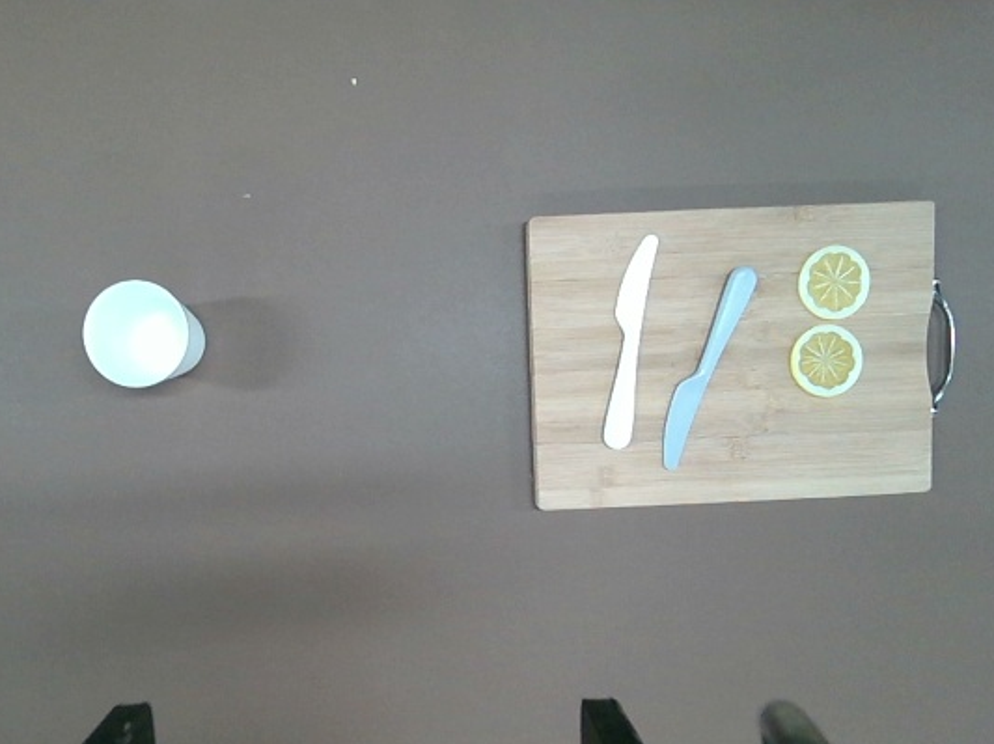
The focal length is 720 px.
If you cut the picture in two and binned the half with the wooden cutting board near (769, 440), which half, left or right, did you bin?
Right.
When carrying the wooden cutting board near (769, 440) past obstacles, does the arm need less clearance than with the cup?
No.
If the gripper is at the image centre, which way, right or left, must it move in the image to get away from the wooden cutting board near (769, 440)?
Left.
